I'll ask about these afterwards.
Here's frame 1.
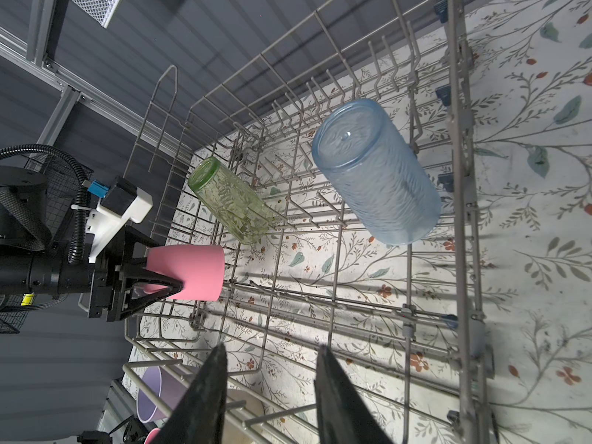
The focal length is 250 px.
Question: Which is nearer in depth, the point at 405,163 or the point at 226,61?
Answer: The point at 405,163.

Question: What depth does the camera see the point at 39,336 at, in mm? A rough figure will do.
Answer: Approximately 578 millimeters.

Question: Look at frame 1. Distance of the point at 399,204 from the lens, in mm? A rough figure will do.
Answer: Approximately 238 millimeters.

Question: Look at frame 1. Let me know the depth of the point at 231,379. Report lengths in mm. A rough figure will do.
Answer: Approximately 313 millimeters.

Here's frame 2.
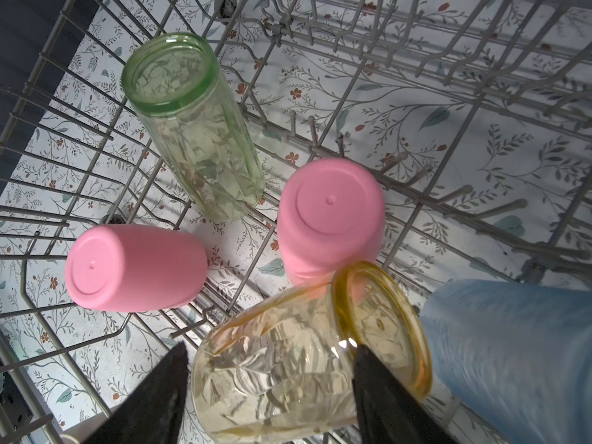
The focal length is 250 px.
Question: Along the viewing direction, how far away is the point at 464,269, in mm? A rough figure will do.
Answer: Approximately 250 millimeters.

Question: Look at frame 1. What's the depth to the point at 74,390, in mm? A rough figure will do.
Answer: Approximately 630 millimeters.

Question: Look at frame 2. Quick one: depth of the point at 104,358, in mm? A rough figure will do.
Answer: Approximately 327 millimeters.

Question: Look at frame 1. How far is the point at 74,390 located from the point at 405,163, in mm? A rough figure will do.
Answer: Approximately 942 millimeters.

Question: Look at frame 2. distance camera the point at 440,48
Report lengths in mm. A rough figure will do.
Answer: Approximately 282 millimeters.

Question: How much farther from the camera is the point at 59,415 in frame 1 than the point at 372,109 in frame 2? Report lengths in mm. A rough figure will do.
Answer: 313 millimeters.

